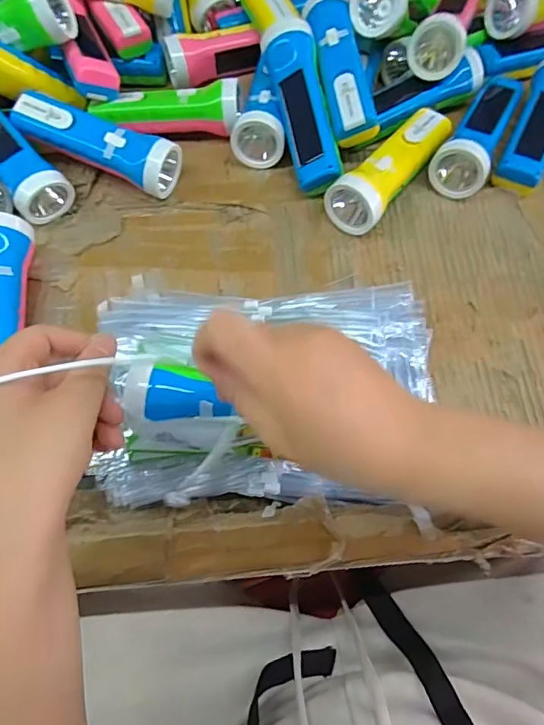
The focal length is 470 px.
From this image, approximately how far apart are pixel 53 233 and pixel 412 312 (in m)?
0.35

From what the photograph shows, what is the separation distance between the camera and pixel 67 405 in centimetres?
23.0

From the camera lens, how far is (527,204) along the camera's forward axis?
47.6 centimetres

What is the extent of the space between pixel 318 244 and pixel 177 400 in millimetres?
230

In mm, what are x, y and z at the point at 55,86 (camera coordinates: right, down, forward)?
(-225, -286, 486)

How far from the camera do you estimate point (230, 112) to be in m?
0.47

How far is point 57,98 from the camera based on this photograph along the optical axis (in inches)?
19.20

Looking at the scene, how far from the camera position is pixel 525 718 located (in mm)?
359

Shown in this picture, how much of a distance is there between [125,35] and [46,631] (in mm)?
563

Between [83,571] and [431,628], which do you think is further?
[431,628]

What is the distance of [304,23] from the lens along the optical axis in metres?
0.47

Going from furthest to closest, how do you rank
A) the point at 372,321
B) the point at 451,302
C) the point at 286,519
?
the point at 451,302
the point at 372,321
the point at 286,519

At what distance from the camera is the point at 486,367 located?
39.9cm

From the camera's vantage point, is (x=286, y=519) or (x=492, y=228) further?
(x=492, y=228)

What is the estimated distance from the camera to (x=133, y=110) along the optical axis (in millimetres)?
489

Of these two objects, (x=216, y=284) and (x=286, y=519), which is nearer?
(x=286, y=519)

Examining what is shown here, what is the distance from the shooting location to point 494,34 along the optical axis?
536mm

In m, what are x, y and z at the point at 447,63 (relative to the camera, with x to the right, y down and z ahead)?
(0.171, -0.292, 0.458)

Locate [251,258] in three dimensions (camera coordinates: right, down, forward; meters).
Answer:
(-0.020, -0.099, 0.449)

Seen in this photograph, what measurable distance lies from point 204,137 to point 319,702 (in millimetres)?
536

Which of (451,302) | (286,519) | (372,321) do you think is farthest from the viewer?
(451,302)

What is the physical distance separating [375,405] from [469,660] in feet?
1.10

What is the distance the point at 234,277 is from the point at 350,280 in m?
0.11
